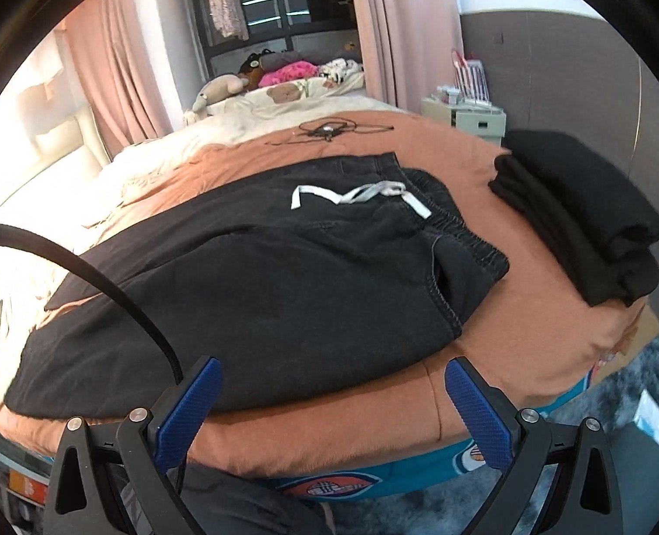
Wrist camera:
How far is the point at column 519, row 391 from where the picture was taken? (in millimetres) approximately 199 millimetres
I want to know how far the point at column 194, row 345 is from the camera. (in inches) approximately 9.2 inches
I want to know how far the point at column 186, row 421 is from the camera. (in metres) approximately 0.070 metres
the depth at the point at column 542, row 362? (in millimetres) approximately 213 millimetres
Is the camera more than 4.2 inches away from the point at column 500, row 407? no
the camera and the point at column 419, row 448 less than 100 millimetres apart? no
